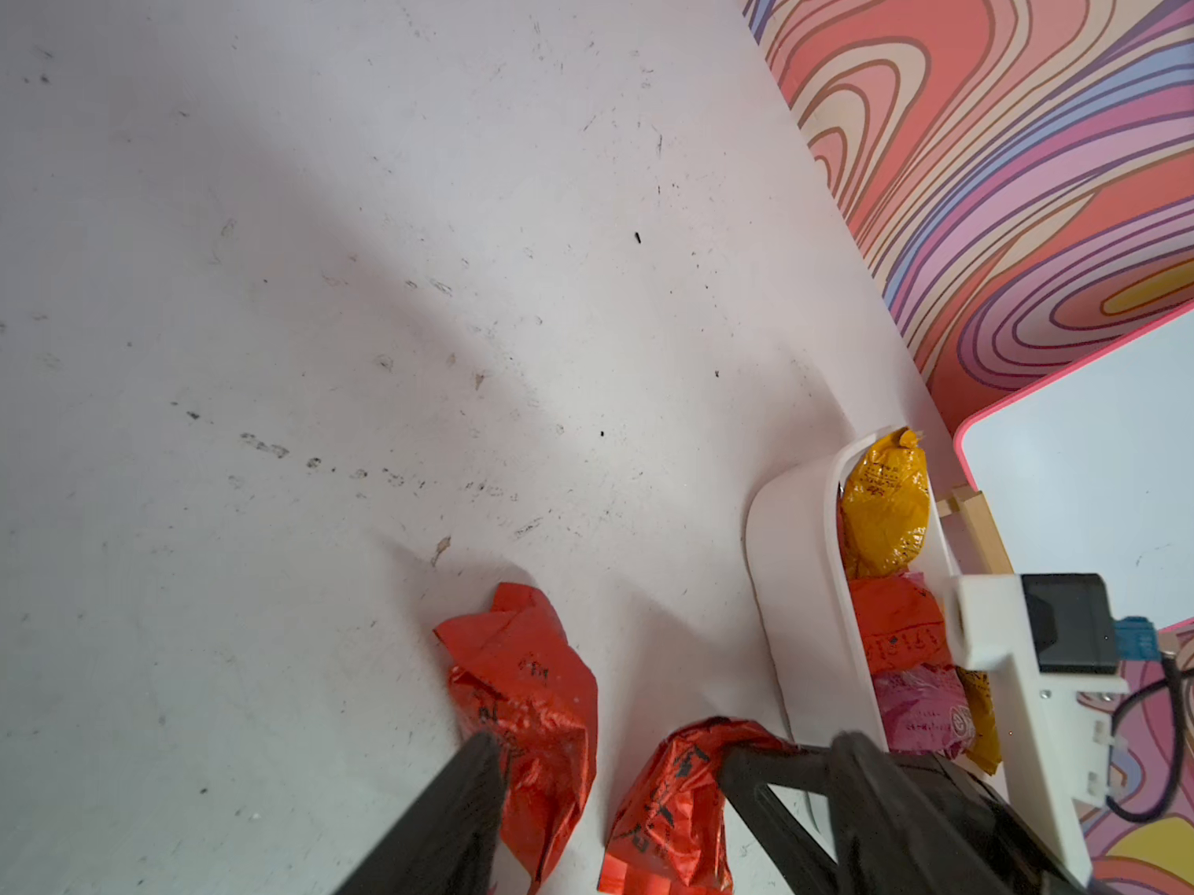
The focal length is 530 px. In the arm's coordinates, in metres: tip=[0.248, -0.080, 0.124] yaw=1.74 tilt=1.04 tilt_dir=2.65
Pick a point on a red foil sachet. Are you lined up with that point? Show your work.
Red foil sachet: pixel (522, 686)
Going straight down, the gripper lands at: (405, 702)
Gap right in the picture ≈ 0.017 m
Gap up in the picture ≈ 0.006 m
Picture right, in the arm's axes = (cos(yaw), sin(yaw)) = (cos(1.74), sin(1.74)) = (-0.168, 0.986)
Picture up, in the arm's axes = (-sin(yaw), cos(yaw)) = (-0.986, -0.168)
Move = gap right * picture right + gap up * picture up = 0.017 * (-0.168, 0.986) + 0.006 * (-0.986, -0.168) = (-0.009, 0.016) m
Goal = tip + move = (0.248, -0.080) + (-0.009, 0.016) = (0.239, -0.064) m
Length of the move = sqrt((-0.009)^2 + 0.016^2) = 0.018 m
Lined up (within 0.02 m)? 0.018 < 0.02, so yes
